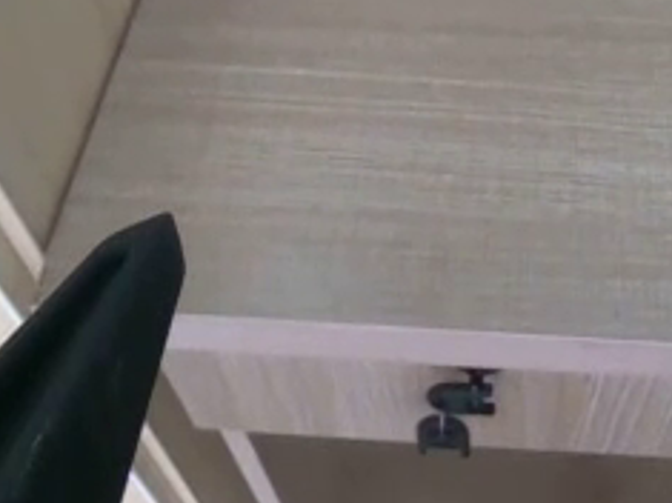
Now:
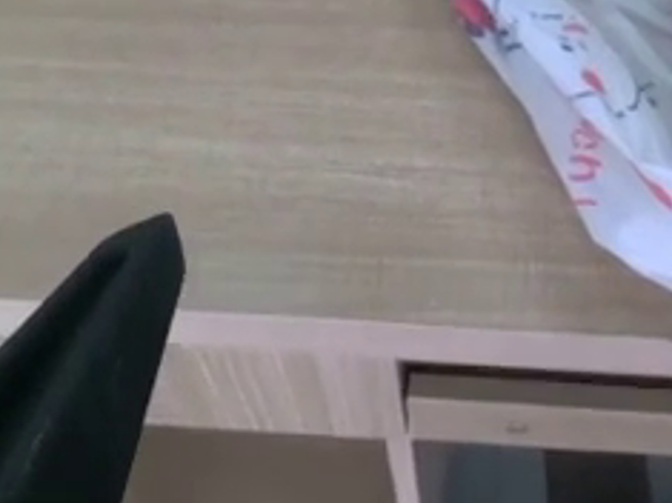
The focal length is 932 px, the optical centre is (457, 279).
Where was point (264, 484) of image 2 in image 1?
[440, 495]
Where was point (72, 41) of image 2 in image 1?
[453, 59]
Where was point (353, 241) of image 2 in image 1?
out of view
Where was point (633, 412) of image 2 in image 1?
out of view
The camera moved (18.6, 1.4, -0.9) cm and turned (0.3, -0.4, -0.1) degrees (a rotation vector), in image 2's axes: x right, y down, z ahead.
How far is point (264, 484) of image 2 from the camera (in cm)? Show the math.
Same point in image 1: (440, 495)
Lens distortion: small
Without the rotation = (440, 495) rotated by (-0.3, 0.4, 0.1) degrees = (446, 500)
Shift in x = 446 - 264 = 182 px
Pixels from centre = 446 - 457 = -11 px
Depth = (focal length × move right - pixels from centre × move ahead) / shift = (932 × 18.6 - (-11) × (-0.9)) / 182 = (17335.2 - 9.9) / 182 = 17325.3 / 182 = 95.2 cm
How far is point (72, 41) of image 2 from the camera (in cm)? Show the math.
Same point in image 1: (453, 59)
Lens distortion: small
Without the rotation = (453, 59) rotated by (-0.3, 0.4, 0.1) degrees = (460, 64)
Shift in x = 460 - 72 = 388 px
Pixels from centre = 460 - 457 = 3 px
Depth = (focal length × move right - pixels from centre × move ahead) / shift = (932 × 18.6 - 3 × (-0.9)) / 388 = (17335.2 - (-2.7)) / 388 = 17337.9 / 388 = 44.7 cm
